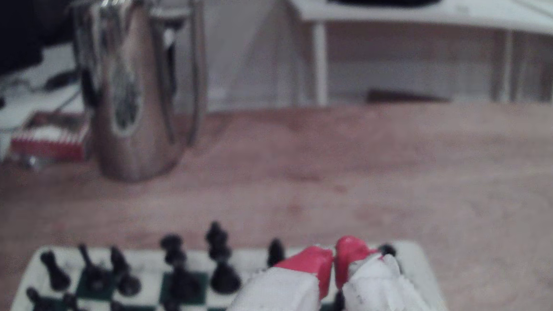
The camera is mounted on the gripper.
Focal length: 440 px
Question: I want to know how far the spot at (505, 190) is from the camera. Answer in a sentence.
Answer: From where the picture was taken, the spot at (505, 190) is about 394 millimetres away.

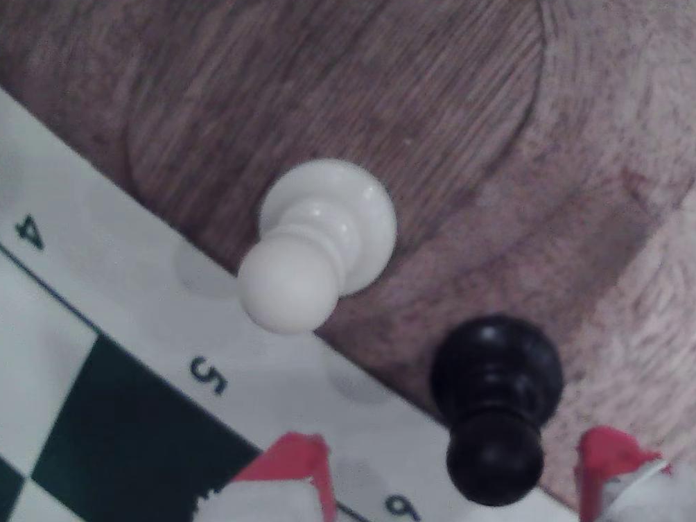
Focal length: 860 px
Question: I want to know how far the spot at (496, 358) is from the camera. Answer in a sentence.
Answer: From where the picture was taken, the spot at (496, 358) is about 114 millimetres away.

